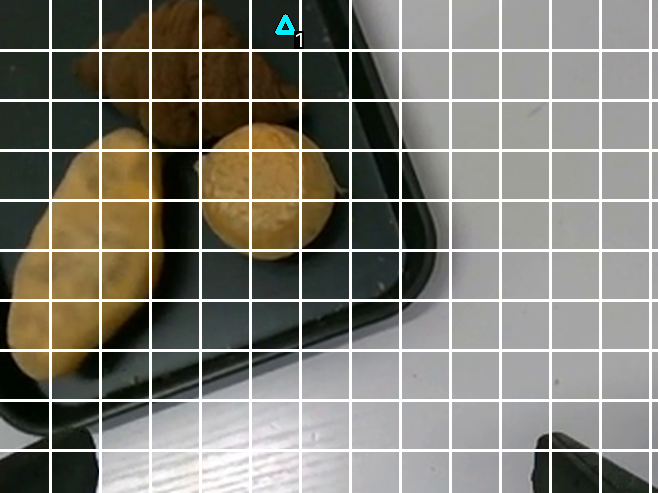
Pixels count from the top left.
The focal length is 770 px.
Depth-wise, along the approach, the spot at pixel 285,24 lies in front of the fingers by 31.6cm.
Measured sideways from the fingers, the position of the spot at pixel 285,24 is 2.6cm left.
